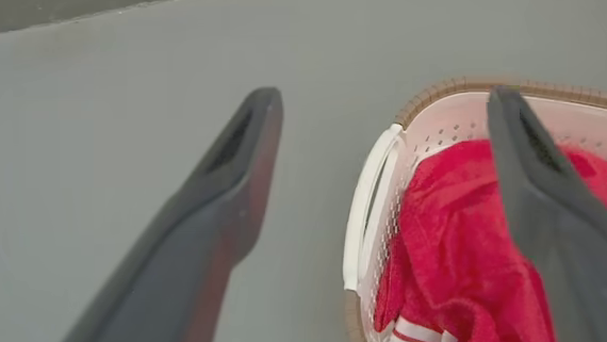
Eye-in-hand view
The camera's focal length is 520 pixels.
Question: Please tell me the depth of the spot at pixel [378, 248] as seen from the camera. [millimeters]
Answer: About 352 mm.

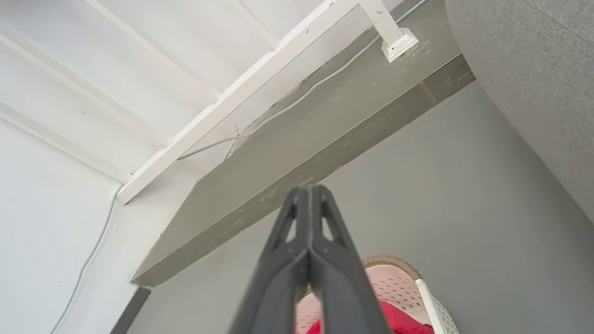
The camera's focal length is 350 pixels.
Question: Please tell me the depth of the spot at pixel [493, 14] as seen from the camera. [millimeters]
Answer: About 308 mm.

